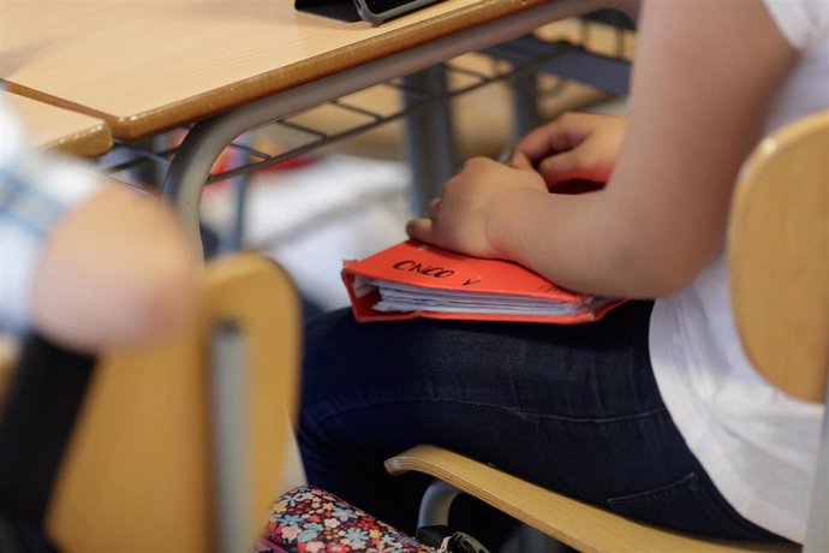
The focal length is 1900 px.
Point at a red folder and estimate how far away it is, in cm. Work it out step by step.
Location: (460, 289)
Opposite edges: (343, 277), (619, 303)
Span in pixels = √((619 − 343)² + (303 − 277)²) = 277 px
True span ≈ 23.2 cm
Depth = focal length × true span ÷ span in pixels = 1900 × 23.2 ÷ 277 = 159.1 cm
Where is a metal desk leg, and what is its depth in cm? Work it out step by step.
Location: (429, 136)
Opposite edges: (425, 210), (429, 67)
Span in pixels = √((429 − 425)² + (210 − 67)²) = 143 px
True span ≈ 19.0 cm
Depth = focal length × true span ÷ span in pixels = 1900 × 19.0 ÷ 143 = 252.4 cm
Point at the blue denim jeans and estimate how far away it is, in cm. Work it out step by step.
Location: (505, 414)
Opposite edges: (303, 381), (775, 536)
Span in pixels = √((775 − 303)² + (536 − 381)²) = 497 px
True span ≈ 41.0 cm
Depth = focal length × true span ÷ span in pixels = 1900 × 41.0 ÷ 497 = 156.7 cm
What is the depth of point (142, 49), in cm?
162.9
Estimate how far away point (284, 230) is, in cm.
339.8
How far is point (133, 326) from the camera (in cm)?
102.0
